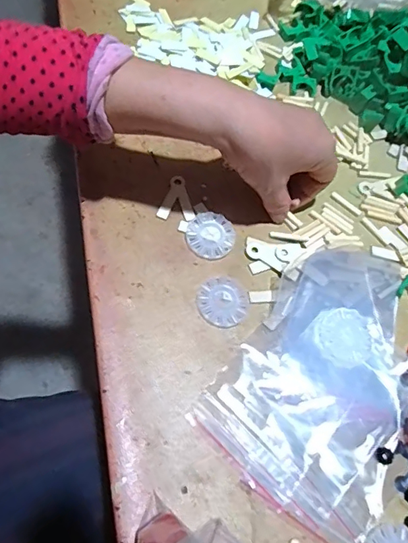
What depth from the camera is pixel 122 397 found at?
0.324 metres

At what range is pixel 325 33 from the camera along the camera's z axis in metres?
0.467

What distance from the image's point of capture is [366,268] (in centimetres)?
39.4

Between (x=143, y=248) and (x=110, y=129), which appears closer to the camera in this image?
(x=110, y=129)

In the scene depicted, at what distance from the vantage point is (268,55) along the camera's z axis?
0.473 meters

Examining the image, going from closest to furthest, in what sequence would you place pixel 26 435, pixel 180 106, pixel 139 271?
pixel 180 106, pixel 139 271, pixel 26 435

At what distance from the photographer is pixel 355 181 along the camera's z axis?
43.1cm

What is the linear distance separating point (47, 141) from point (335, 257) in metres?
1.033

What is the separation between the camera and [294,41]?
48.7 centimetres

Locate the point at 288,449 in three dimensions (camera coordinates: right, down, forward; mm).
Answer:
(54, 117, 335)

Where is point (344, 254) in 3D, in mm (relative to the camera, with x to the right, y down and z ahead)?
(114, -17, 395)

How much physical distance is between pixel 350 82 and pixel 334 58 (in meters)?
0.029

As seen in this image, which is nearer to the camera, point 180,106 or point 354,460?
point 180,106

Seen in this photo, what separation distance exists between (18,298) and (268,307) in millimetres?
822

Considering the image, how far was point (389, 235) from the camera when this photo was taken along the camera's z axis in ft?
1.353

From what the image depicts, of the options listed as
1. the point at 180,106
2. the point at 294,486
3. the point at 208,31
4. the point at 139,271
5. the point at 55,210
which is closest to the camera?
the point at 180,106

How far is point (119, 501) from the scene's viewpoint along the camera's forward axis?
0.301 metres

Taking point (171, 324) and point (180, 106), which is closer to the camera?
point (180, 106)

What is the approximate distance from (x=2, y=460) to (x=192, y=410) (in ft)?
0.612

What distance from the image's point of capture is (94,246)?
0.361 meters

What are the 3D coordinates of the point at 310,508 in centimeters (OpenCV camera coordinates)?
(6.5, 14.7, 32.1)

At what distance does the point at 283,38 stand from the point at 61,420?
1.479ft

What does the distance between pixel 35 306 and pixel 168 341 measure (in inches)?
31.02
